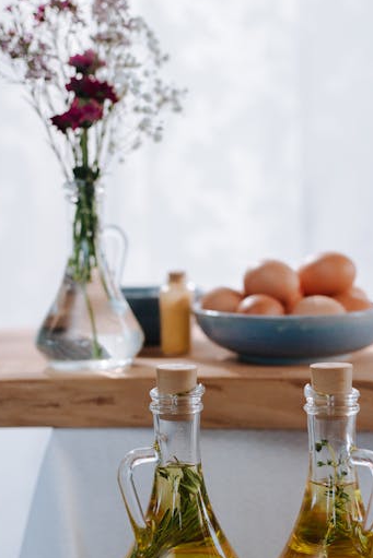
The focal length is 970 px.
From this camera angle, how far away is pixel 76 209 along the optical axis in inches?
48.1

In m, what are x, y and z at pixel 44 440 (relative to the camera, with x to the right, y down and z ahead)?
(-0.34, 0.38, 2.29)

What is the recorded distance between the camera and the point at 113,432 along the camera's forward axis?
3.80 ft

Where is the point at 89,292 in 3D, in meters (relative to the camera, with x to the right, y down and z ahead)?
(-0.12, 0.02, 1.22)

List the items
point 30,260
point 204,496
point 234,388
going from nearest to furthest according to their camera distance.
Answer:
point 204,496, point 234,388, point 30,260

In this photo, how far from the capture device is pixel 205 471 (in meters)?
1.13

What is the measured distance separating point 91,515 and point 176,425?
1.45 feet

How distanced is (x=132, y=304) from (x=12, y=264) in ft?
3.75

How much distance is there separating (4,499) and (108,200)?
0.79 m

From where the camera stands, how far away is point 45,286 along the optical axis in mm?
2477

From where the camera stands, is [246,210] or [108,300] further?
[246,210]

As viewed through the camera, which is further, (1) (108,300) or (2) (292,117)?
(2) (292,117)

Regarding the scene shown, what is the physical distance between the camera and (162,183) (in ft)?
8.29

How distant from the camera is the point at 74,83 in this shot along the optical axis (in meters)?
1.10

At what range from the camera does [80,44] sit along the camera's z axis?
3.85 ft

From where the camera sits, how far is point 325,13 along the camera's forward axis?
2.46 meters

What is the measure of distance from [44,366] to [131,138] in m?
1.30

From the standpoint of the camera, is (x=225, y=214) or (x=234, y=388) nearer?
(x=234, y=388)

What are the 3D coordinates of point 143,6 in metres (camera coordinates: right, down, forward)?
(-0.11, -0.69, 2.47)

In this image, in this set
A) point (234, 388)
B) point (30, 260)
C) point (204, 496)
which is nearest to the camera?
point (204, 496)

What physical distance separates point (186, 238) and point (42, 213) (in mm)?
381

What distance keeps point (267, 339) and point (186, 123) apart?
1421 mm

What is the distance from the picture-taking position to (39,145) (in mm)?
2425
